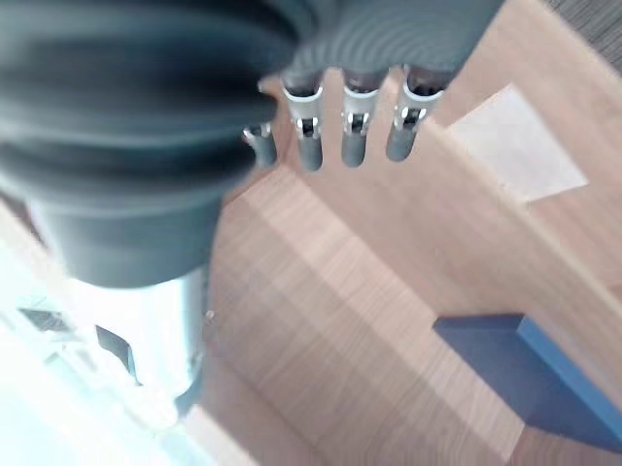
What's the depth of pixel (x=46, y=230) in this frame? Tell me briefly.
Roughly 0.078 metres from the viewpoint.
Along the viewing direction, how far away is pixel (x=383, y=366)? Tell me briefly.
Roughly 0.483 metres from the viewpoint.
Could you check if pixel (x=103, y=292) is closer to the camera than 0.04 metres?
No
For this image, determine the depth of pixel (x=383, y=60). Tell me briefly.
I'd estimate 0.075 metres.
Compare pixel (x=269, y=63) with pixel (x=514, y=408): which one is closer to the camera? Tell me briefly.
The closer one is pixel (x=269, y=63).
Distance from pixel (x=46, y=230) to pixel (x=269, y=63)? Tell me briefly.
Looks like 0.069 metres.
Please give distance of pixel (x=383, y=60) from pixel (x=383, y=366). Tell me briefly.
Around 0.483 metres, point to point.
